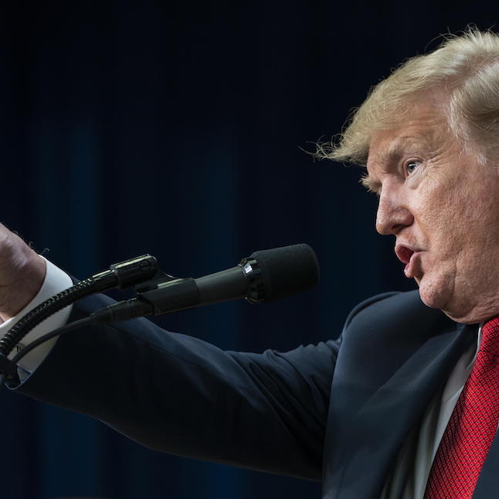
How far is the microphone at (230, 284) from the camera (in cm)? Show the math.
Edges: (91, 315), (319, 273)
Physical span across the line of sight ≈ 19.1 cm
Span in pixels = √((319 − 91)² + (315 − 273)²) = 232 px
Focal length ≈ 5830 px
Depth = focal length × physical span ÷ span in pixels = 5830 × 19.1 ÷ 232 = 480.0 cm
